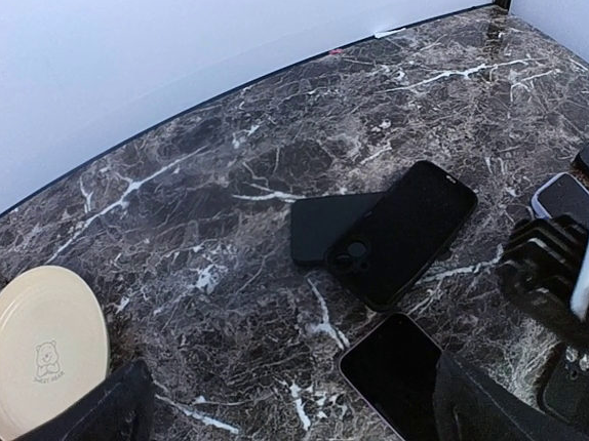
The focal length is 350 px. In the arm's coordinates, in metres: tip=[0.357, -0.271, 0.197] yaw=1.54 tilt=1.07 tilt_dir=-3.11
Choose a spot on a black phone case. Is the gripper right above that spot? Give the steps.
Black phone case: at (320, 219)
Going straight down, the gripper lands at: (320, 409)
Offset right in the image ≈ 0.008 m
Offset up in the image ≈ 0.169 m
Image right, in the arm's axes = (cos(yaw), sin(yaw)) = (cos(1.54), sin(1.54)) = (0.031, 1.000)
Image up, in the arm's axes = (-sin(yaw), cos(yaw)) = (-1.000, 0.031)
Move = offset right × image right + offset up × image up = 0.008 × (0.031, 1.000) + 0.169 × (-1.000, 0.031) = (-0.169, 0.013) m
Goal = tip + move = (0.357, -0.271) + (-0.169, 0.013) = (0.188, -0.258) m
Length of the move = √((-0.169)² + 0.013²) = 0.169 m
Lined up (within 0.02 m)? 0.169 ≥ 0.02, so no
